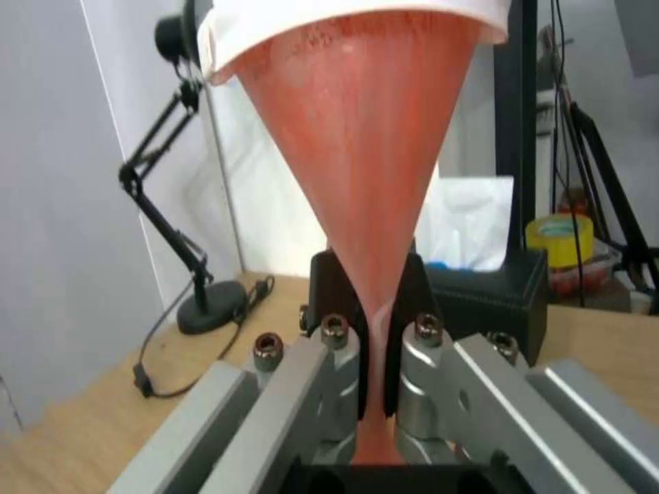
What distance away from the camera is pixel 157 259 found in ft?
3.49

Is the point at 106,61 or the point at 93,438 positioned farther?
the point at 106,61

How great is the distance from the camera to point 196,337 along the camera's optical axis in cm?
63.9

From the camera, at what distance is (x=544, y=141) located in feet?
4.70

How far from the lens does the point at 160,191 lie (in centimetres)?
92.9

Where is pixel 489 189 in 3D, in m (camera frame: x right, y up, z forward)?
(0.203, 0.054, 0.420)

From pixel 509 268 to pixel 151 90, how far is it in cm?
87.8

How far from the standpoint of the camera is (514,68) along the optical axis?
547 millimetres

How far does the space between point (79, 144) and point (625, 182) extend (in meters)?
3.00

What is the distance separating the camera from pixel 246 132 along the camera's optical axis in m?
0.76

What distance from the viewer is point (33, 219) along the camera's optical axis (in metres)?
0.82

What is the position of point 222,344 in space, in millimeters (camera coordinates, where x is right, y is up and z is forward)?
(-191, -132, 598)

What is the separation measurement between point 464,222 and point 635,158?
256.3cm

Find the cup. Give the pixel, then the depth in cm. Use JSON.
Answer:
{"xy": [357, 150], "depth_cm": 8.6}

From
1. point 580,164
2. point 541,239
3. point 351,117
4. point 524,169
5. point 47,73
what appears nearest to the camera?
point 351,117

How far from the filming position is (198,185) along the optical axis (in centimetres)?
84.8

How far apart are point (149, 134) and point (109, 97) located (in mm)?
455

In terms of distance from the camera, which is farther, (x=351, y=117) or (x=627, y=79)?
(x=627, y=79)
